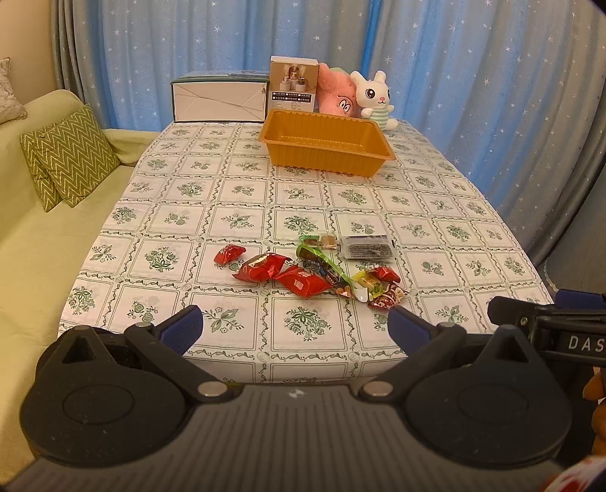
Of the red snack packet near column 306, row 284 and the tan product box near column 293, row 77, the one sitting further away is the tan product box.
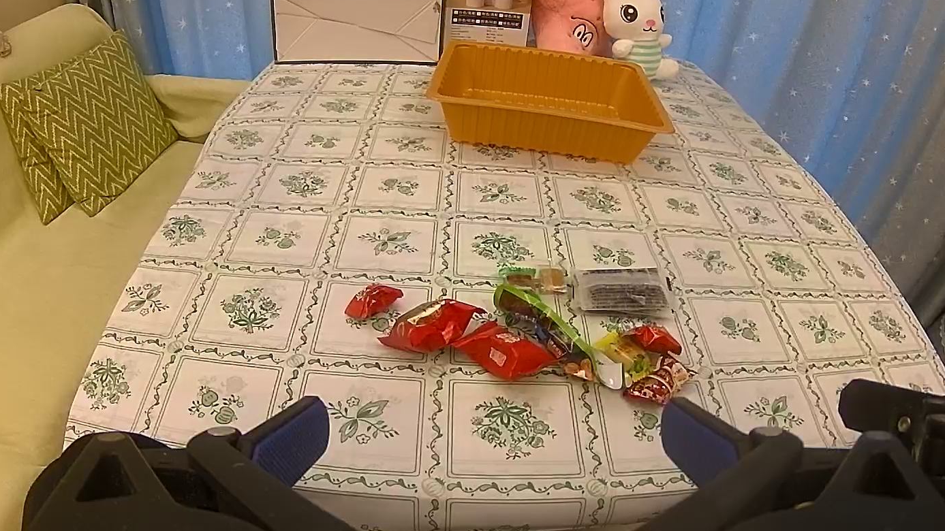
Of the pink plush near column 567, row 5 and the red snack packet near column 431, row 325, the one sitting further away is the pink plush.
